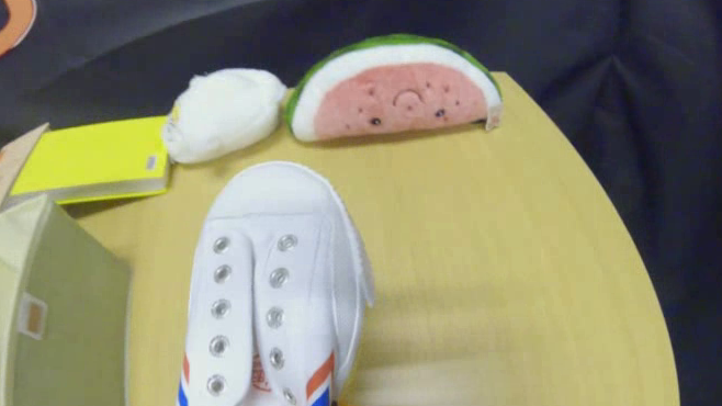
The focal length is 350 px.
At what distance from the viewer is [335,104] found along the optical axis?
0.422 m

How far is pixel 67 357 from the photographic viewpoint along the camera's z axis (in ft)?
0.659

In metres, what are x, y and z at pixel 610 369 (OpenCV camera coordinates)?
(0.272, 0.176, 0.258)

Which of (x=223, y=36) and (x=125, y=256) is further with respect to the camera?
(x=223, y=36)

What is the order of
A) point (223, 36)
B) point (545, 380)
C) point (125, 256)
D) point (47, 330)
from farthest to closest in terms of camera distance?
point (223, 36)
point (125, 256)
point (545, 380)
point (47, 330)

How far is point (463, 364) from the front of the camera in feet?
0.914

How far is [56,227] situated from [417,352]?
0.375 meters

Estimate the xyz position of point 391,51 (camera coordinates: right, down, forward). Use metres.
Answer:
(0.042, -0.220, 0.402)

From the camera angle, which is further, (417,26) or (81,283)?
(417,26)

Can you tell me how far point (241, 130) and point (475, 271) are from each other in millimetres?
345

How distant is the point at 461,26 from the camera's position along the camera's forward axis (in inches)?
24.37

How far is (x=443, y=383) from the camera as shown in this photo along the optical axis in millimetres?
267

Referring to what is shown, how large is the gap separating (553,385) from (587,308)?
0.105 m

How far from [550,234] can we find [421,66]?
0.273m

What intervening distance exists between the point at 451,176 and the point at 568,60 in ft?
1.987

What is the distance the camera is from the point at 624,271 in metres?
0.334

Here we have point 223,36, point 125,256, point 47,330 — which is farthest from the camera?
point 223,36

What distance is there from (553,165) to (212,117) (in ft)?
1.527

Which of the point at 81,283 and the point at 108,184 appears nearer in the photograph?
the point at 81,283

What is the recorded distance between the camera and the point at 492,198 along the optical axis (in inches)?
16.25

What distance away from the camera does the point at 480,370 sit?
0.274 meters

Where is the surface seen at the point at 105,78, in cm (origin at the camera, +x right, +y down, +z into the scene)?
(-50.5, -33.4, 54.8)

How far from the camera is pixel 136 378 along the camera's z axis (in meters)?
0.270
